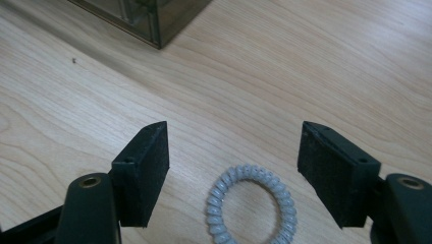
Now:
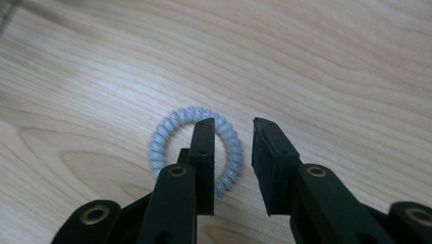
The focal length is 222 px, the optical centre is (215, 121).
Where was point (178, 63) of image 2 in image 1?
[233, 121]
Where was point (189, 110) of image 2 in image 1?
[246, 167]
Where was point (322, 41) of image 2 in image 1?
[356, 112]
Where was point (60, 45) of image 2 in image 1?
[126, 94]
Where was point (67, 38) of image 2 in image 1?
[133, 88]
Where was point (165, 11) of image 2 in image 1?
[221, 74]
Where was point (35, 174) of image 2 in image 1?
hidden
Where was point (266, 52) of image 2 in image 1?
[309, 118]
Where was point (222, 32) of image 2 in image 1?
[270, 96]
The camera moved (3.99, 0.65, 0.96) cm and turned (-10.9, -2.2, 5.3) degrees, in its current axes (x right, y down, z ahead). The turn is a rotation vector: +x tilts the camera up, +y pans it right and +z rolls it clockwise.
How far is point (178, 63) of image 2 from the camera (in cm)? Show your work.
In image 1: (233, 121)
Lens distortion: small
With the camera's turn undone = (233, 121) rotated by (10.9, 2.2, -5.3) degrees = (240, 76)
Parallax in x = 240 - 178 = 62 px
Pixels from centre = 240 - 215 = 25 px
Depth = (focal length × move right - pixels from centre × move ahead) / parallax = (222 × 3.99 - 25 × 0.96) / 62 = (885.78 - 24) / 62 = 861.78 / 62 = 13.9 cm
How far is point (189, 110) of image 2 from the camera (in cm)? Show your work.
In image 1: (246, 167)
Lens distortion: small
With the camera's turn undone = (246, 167) rotated by (10.9, 2.2, -5.3) degrees = (256, 121)
Parallax in x = 256 - 189 = 67 px
Pixels from centre = 256 - 215 = 41 px
Depth = (focal length × move right - pixels from centre × move ahead) / parallax = (222 × 3.99 - 41 × 0.96) / 67 = (885.78 - 39.36) / 67 = 846.42 / 67 = 12.6 cm
